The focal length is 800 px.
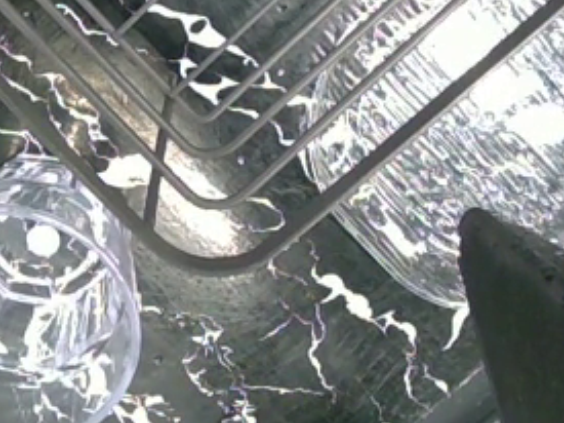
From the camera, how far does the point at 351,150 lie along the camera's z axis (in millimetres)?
330

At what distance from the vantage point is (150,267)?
13.26 inches

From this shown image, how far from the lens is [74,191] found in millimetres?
320

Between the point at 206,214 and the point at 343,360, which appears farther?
the point at 343,360

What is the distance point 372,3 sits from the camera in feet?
1.021

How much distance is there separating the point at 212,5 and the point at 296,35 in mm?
35

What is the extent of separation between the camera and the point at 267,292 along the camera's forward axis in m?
0.348

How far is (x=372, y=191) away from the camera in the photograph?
33.8 cm

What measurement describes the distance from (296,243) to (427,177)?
6.1 centimetres

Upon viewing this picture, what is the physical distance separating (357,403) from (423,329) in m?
0.045

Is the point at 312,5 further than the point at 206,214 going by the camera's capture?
No

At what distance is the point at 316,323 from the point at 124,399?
9.0 centimetres

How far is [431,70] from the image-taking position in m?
0.323

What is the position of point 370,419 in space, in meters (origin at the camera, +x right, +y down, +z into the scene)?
(0.039, 0.093, 0.376)

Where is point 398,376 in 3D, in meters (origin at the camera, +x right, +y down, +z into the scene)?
(0.052, 0.073, 0.370)

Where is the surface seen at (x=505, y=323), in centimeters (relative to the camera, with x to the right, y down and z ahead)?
(3.5, 1.7, 13.2)

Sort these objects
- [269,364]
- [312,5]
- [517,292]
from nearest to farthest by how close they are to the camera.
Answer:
[517,292] → [312,5] → [269,364]

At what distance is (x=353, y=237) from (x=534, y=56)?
105 millimetres

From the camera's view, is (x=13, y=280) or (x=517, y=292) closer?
(x=517, y=292)

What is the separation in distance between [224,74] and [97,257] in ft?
0.300

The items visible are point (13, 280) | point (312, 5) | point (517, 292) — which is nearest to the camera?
point (517, 292)

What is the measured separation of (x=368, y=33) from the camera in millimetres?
315

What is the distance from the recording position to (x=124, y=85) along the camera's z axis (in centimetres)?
30.8
